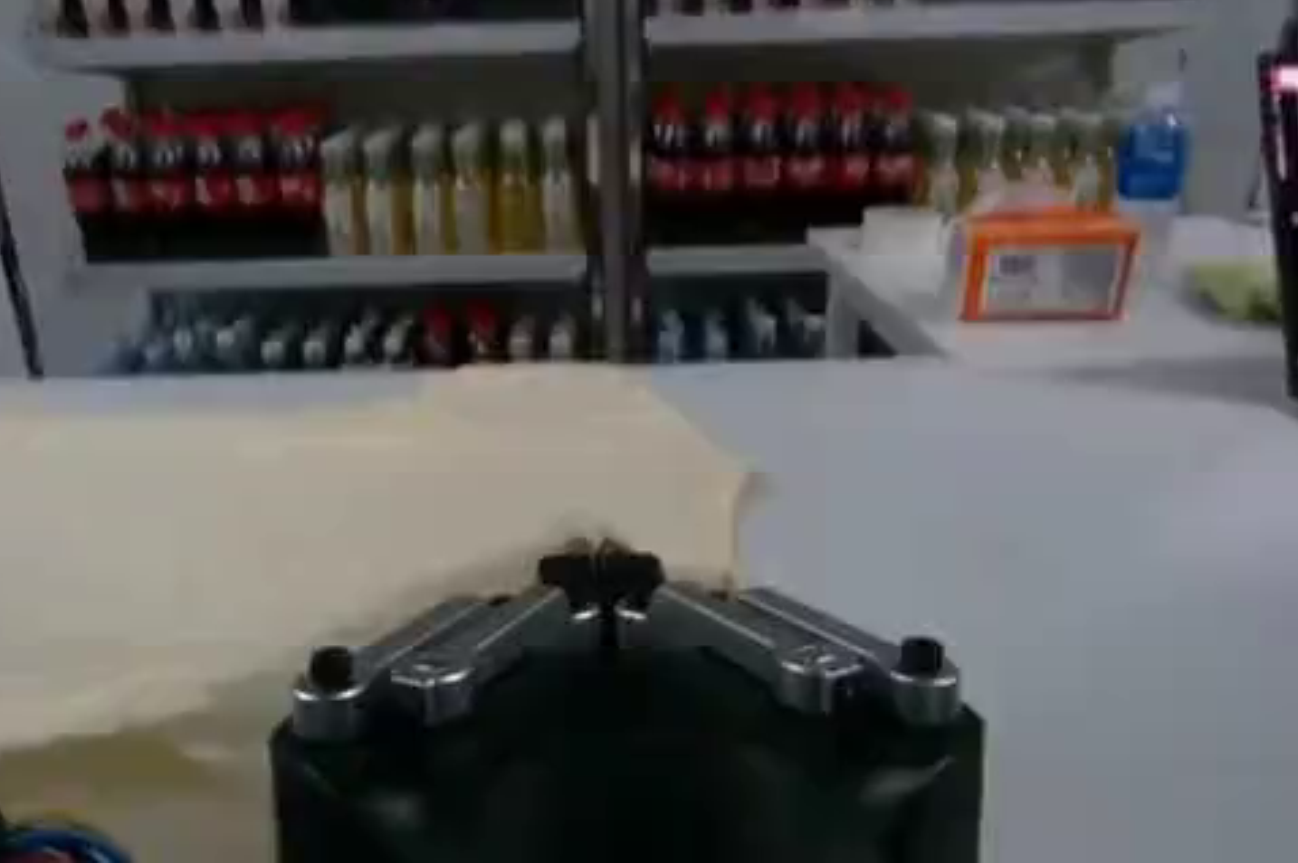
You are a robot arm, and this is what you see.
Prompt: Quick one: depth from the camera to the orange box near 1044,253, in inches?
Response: 32.3 in

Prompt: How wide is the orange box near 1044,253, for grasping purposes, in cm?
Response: 10.6 cm

